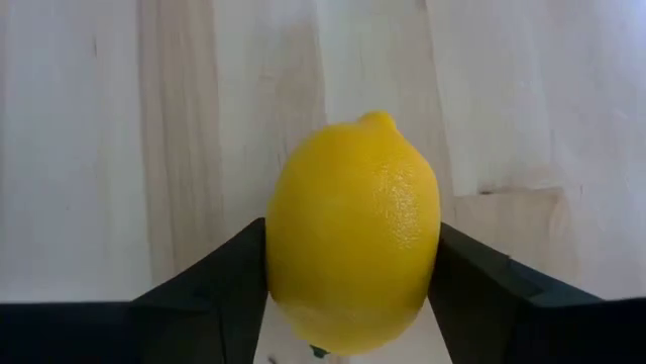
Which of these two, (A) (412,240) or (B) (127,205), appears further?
(B) (127,205)

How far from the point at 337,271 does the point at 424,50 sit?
10.3 cm

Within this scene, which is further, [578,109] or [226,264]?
[578,109]

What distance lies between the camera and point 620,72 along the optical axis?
0.133 metres

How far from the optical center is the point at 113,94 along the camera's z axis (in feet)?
0.450

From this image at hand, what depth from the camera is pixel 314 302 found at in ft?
0.269

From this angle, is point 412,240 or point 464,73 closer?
point 412,240

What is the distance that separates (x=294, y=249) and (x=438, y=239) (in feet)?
0.126

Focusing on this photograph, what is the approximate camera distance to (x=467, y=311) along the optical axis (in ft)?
0.248

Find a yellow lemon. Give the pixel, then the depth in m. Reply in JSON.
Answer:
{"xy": [352, 233], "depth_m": 0.079}

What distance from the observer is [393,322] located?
0.083 m

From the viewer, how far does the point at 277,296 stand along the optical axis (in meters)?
0.089

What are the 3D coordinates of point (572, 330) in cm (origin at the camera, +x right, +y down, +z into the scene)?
(3.7, 2.2, 4.8)

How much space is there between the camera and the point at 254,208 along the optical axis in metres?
0.129

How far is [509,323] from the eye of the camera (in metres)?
0.062

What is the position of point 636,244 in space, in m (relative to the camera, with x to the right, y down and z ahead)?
(0.120, 0.024, 0.124)

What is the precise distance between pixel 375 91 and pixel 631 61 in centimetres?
10.5

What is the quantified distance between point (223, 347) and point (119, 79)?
0.411ft
